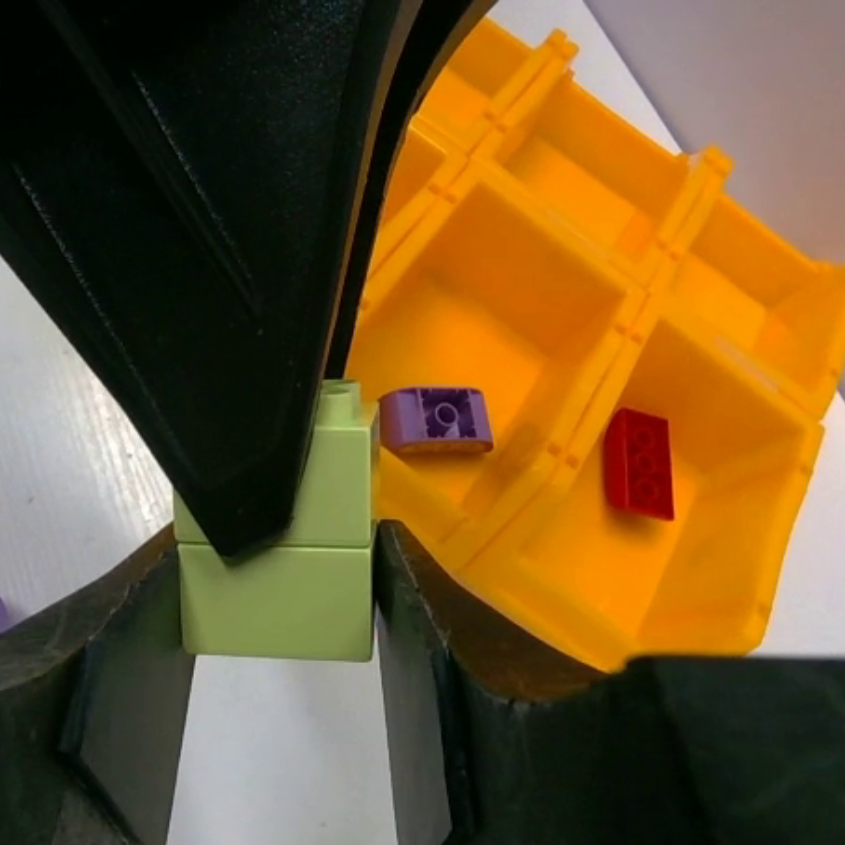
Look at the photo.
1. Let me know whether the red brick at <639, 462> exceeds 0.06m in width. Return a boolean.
false
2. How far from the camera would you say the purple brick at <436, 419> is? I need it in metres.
0.387m
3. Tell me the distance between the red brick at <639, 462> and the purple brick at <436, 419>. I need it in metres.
0.129m
